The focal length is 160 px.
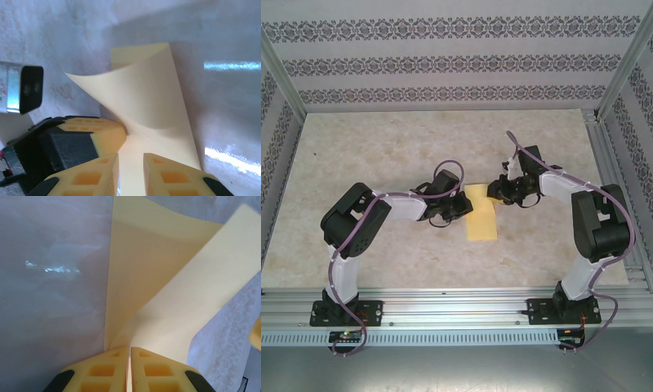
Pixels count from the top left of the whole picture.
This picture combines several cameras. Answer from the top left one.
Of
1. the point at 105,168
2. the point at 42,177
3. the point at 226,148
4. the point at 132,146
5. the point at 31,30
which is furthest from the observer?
the point at 31,30

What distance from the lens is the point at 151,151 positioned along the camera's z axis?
0.149m

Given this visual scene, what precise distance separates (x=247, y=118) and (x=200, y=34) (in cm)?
5.8

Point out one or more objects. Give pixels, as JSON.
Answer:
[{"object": "flat paper", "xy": [147, 102]}]

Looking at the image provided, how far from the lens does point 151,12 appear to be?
11.8 cm

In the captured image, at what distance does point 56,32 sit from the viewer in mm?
224

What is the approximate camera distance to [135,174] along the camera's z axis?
174mm

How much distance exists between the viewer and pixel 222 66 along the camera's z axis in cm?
9.5

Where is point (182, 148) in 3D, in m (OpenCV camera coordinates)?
(0.040, 0.038, 0.123)

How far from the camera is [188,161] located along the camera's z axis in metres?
0.123

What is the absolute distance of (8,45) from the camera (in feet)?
1.363

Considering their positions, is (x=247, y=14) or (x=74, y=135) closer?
(x=247, y=14)

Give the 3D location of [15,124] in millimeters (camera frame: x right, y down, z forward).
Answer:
(-105, 22, 144)

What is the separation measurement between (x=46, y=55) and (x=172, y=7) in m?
0.232

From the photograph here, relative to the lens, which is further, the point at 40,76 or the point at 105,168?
the point at 40,76

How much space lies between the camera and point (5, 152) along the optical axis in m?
0.118

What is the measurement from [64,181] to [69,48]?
18.6cm

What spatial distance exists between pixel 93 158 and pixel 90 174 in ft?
0.206
